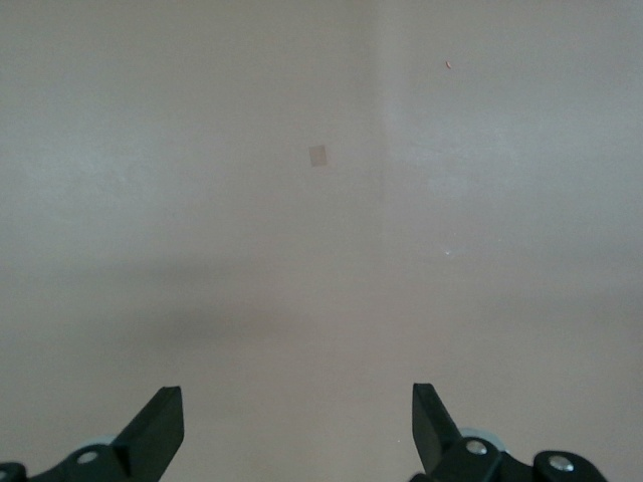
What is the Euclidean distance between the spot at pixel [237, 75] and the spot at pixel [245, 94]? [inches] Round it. 1
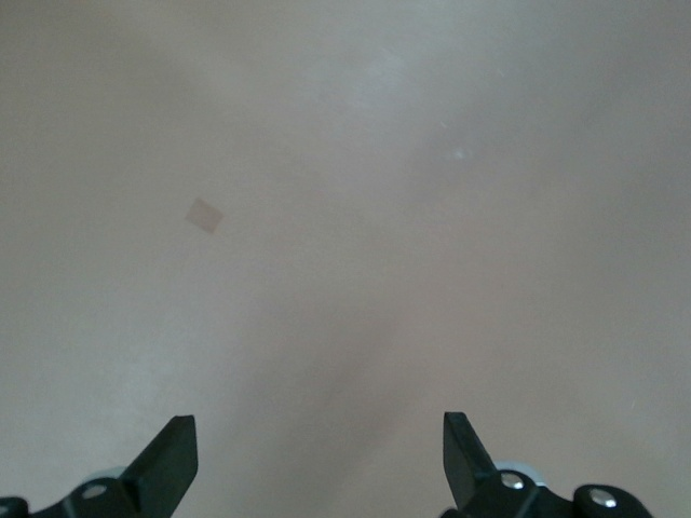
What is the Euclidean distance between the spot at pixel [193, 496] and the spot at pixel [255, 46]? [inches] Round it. 18
